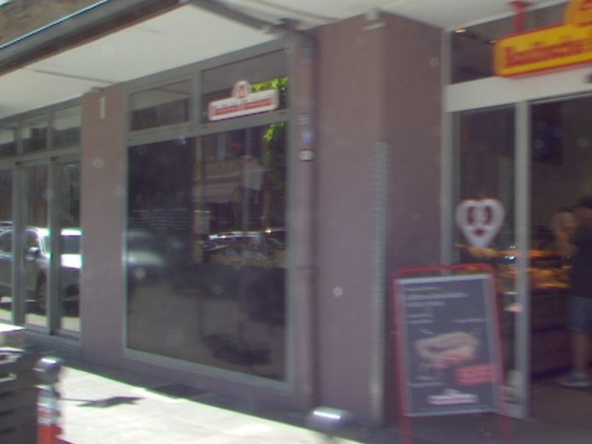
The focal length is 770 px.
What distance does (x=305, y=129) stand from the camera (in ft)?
20.3

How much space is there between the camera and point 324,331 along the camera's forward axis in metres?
5.95

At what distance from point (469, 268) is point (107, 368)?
161 inches

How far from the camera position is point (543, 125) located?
38.9ft

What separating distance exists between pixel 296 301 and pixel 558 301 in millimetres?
2328

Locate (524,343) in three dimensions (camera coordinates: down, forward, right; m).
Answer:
(1.09, 6.96, 2.13)

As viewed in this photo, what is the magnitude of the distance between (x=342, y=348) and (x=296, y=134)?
5.54 ft

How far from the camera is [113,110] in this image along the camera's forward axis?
8.77m

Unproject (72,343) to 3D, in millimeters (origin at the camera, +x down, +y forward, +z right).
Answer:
(1393, 9483, -2636)

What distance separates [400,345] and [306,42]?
249 centimetres

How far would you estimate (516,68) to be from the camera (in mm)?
5214

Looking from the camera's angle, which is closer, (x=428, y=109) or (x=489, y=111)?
(x=489, y=111)

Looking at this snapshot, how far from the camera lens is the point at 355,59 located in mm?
5755

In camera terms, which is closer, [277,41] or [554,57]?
[554,57]

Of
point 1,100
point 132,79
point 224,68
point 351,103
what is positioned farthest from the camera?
point 1,100

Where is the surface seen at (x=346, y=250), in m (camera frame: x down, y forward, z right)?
(0.21, 5.77, 0.39)

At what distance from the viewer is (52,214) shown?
10.3 metres

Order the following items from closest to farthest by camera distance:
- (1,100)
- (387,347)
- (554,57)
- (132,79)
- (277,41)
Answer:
1. (554,57)
2. (387,347)
3. (277,41)
4. (132,79)
5. (1,100)

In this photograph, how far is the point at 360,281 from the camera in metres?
5.72

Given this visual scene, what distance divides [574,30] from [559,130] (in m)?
7.32

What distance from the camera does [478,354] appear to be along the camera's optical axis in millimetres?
6507

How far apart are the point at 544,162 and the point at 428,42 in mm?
6275

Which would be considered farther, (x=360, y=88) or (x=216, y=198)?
(x=216, y=198)
